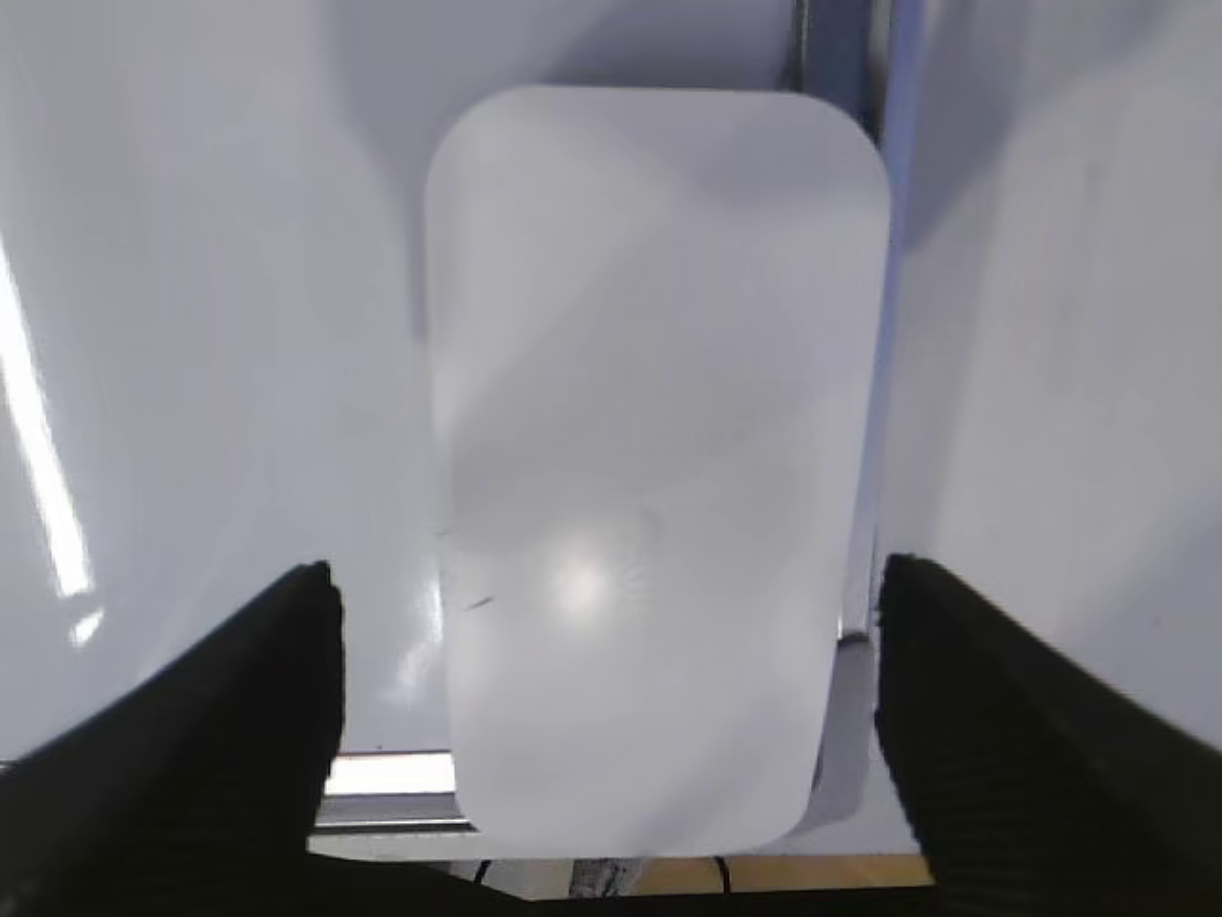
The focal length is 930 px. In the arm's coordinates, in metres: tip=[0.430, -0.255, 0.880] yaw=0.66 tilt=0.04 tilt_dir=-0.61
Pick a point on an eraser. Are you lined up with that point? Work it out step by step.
Eraser: at (650, 459)
Going straight down, the gripper lands at: (602, 541)
Gap right in the image ≈ 0.007 m
Gap up in the image ≈ 0.012 m
Image right, in the arm's axes = (cos(yaw), sin(yaw)) = (cos(0.66), sin(0.66)) = (0.790, 0.613)
Image up, in the arm's axes = (-sin(yaw), cos(yaw)) = (-0.613, 0.790)
Move = gap right * image right + gap up * image up = 0.007 * (0.790, 0.613) + 0.012 * (-0.613, 0.790) = (-0.002, 0.014) m
New position = tip + move = (0.430, -0.255) + (-0.002, 0.014) = (0.428, -0.241) m
Length of the move = sqrt((-0.002)^2 + 0.014^2) = 0.014 m
Lined up (within 0.02 m)? 0.014 < 0.02, so yes
